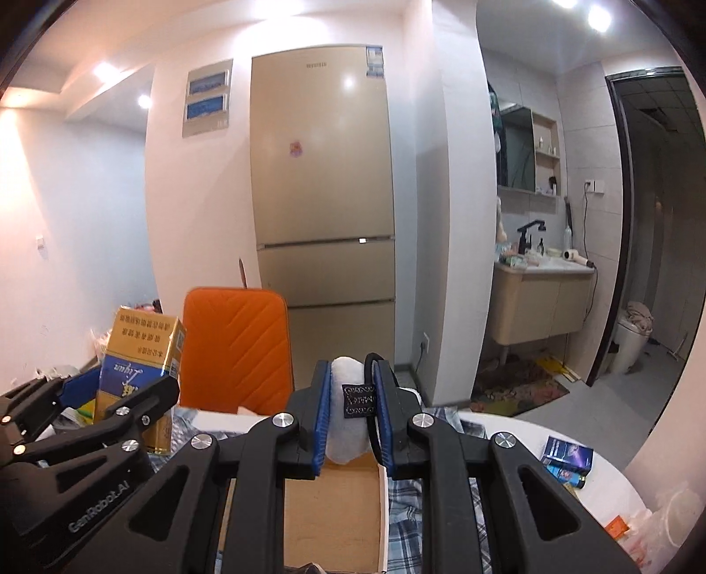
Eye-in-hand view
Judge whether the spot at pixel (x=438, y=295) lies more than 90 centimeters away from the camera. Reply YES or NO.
YES

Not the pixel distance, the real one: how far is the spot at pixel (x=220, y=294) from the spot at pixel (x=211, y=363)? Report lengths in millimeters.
Somewhere around 190 millimeters.

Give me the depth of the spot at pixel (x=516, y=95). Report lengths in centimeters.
Estimated at 117.5 centimeters.

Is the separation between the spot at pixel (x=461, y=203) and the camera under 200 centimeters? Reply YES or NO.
YES

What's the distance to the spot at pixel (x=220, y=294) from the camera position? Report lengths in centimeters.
The camera is 63.0 centimeters from the spot at pixel (x=220, y=294).

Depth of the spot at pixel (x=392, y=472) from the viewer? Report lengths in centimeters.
That's 6.2 centimeters.

